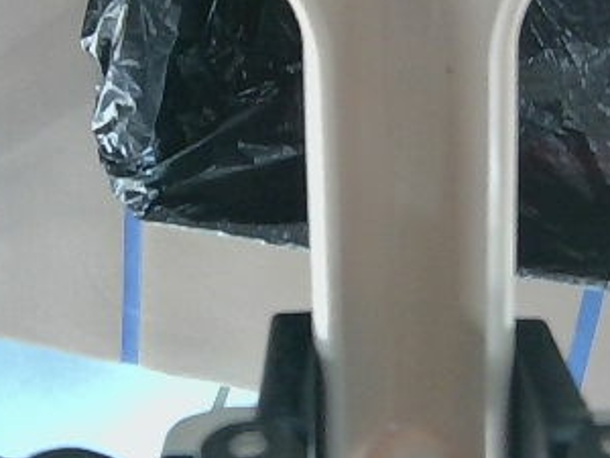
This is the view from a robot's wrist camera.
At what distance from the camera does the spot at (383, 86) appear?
129 millimetres

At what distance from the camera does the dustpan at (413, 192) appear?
131 millimetres

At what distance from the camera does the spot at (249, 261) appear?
515 millimetres

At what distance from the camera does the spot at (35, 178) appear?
525 millimetres

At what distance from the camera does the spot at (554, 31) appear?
366 millimetres

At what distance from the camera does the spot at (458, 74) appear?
127 millimetres

